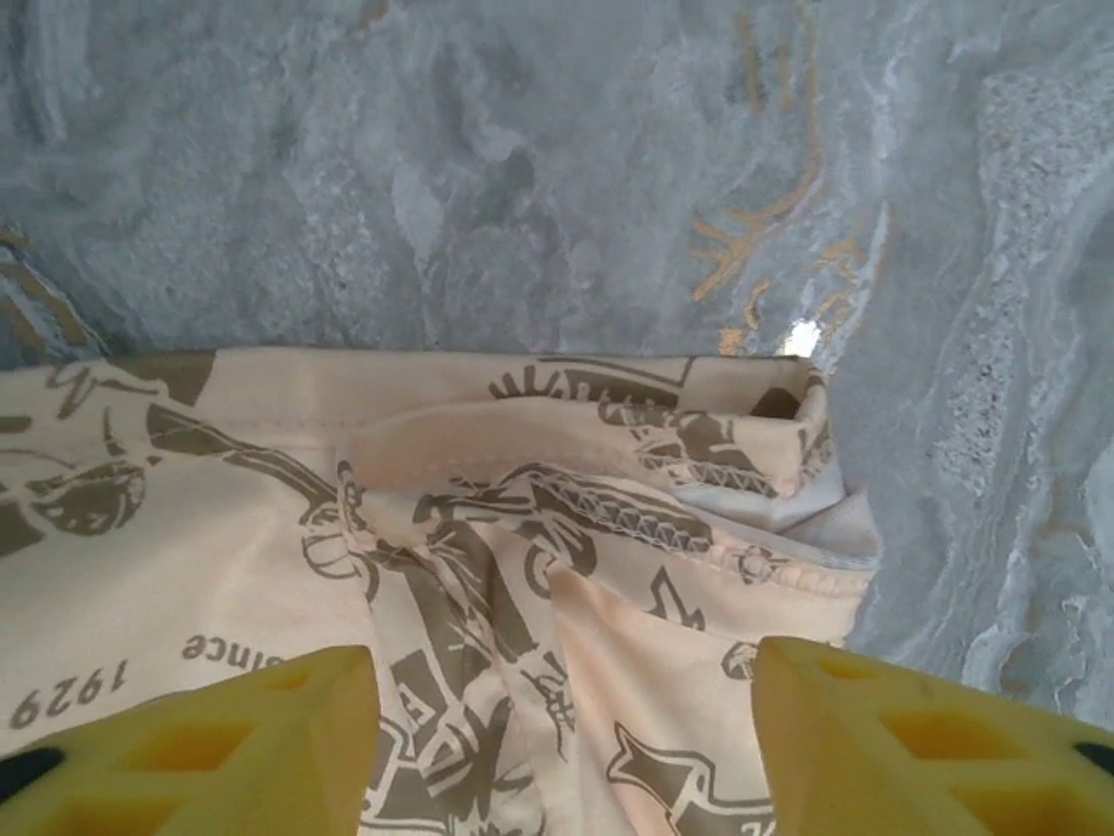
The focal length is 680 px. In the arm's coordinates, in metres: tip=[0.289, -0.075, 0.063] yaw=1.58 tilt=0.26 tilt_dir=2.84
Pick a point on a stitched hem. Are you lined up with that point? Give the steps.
Stitched hem: pixel (697, 542)
Where the gripper would land: (551, 580)
Offset right in the picture: about 0.028 m
Offset up in the picture: about 0.005 m
Picture right, in the arm's axes = (cos(yaw), sin(yaw)) = (cos(1.58), sin(1.58)) = (-0.009, 1.000)
Picture up, in the arm's axes = (-sin(yaw), cos(yaw)) = (-1.000, -0.009)
Move = offset right * picture right + offset up * picture up = 0.028 * (-0.009, 1.000) + 0.005 * (-1.000, -0.009) = (-0.005, 0.028) m
Target = tip + move = (0.289, -0.075) + (-0.005, 0.028) = (0.284, -0.047) m
Length of the move = sqrt((-0.005)^2 + 0.028^2) = 0.028 m
Lined up (within 0.02 m)? 0.028 >= 0.02, so no
